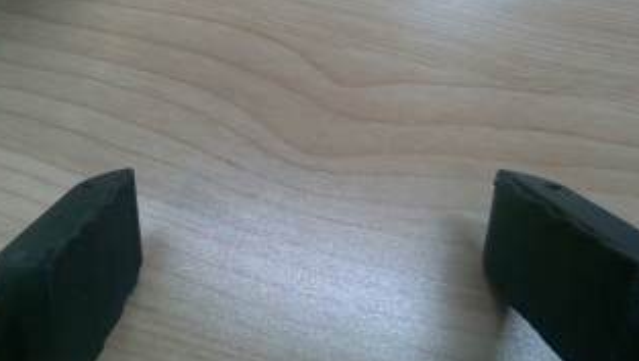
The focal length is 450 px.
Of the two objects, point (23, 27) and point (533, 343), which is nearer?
point (533, 343)

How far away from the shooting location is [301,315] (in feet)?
0.327

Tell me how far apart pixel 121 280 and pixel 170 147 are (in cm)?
4.6

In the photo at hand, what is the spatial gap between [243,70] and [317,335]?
0.076m

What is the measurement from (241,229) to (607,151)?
10.0 cm

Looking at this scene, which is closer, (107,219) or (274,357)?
(107,219)

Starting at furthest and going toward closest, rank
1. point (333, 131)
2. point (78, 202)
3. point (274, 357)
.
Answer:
1. point (333, 131)
2. point (274, 357)
3. point (78, 202)

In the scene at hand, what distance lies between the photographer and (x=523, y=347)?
10.2cm

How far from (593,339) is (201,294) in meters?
0.073

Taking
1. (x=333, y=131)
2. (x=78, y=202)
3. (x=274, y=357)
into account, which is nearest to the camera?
(x=78, y=202)

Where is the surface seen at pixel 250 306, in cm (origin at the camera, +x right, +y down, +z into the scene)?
(-1.6, 2.8, 9.9)

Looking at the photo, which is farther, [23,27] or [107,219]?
[23,27]

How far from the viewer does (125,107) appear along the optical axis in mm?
119

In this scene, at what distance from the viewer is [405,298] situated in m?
0.104

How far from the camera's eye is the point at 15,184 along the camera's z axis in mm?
106

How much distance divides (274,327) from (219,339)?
1.2cm

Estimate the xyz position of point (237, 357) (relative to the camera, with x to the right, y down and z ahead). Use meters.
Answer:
(-0.018, 0.038, 0.094)

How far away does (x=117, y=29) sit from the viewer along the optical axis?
0.131m

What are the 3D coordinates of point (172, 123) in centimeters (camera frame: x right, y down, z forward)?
(-4.0, -1.6, 11.8)

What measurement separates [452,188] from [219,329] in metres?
0.067

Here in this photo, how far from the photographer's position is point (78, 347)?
64 mm

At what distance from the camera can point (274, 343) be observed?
0.096 metres

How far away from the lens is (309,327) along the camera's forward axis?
9.9 cm
